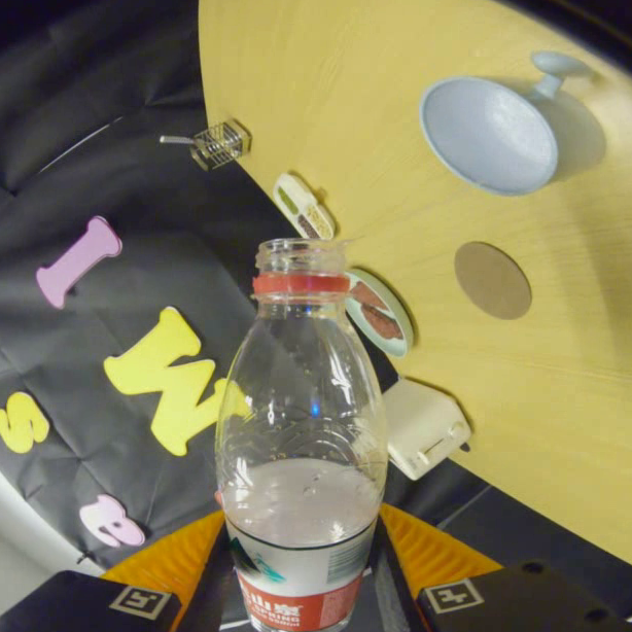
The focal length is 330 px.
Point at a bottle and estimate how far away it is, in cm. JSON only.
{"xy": [303, 426], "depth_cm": 9.6}
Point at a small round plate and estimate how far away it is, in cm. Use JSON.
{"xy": [390, 316], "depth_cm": 52.8}
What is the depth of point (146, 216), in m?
0.761
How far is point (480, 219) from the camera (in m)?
0.249
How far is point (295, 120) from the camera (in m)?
0.331
